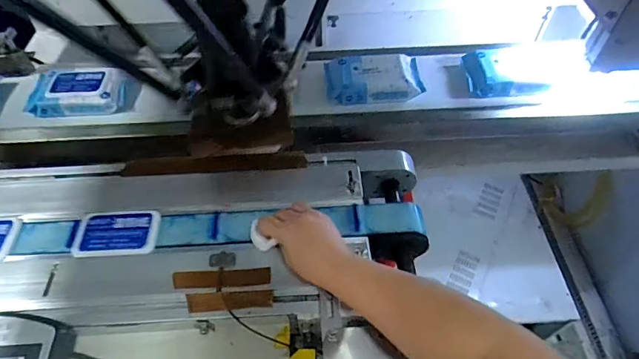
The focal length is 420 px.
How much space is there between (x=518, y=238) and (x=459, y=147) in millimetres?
305

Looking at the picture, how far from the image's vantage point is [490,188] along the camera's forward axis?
3.881ft

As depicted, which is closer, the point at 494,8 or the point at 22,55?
the point at 22,55

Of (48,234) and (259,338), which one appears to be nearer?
(259,338)

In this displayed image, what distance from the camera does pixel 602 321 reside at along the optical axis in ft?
3.566

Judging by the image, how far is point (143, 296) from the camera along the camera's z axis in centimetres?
53.4

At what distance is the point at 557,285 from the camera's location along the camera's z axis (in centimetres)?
102.4

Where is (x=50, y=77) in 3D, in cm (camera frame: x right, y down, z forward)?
(-51.1, -19.3, 79.5)

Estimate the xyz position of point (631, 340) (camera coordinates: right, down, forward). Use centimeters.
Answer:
(79.7, 41.2, 107.1)

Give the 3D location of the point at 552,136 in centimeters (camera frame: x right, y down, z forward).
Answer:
(60.0, -11.0, 107.7)

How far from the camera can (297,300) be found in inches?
20.93

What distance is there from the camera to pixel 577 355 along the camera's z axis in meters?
1.085

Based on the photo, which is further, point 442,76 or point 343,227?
point 442,76

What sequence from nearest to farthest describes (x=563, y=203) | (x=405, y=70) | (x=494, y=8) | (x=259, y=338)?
(x=259, y=338), (x=405, y=70), (x=563, y=203), (x=494, y=8)

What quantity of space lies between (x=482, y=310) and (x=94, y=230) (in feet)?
1.678

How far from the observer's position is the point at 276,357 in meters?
0.515

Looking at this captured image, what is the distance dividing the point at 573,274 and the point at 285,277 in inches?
38.38

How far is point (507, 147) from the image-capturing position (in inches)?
46.35

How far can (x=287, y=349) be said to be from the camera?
1.700ft

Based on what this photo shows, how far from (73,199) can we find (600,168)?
43.05 inches

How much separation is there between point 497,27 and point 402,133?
24.89 inches

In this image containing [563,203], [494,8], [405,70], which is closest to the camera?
[405,70]

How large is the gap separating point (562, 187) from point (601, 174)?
17.2 cm
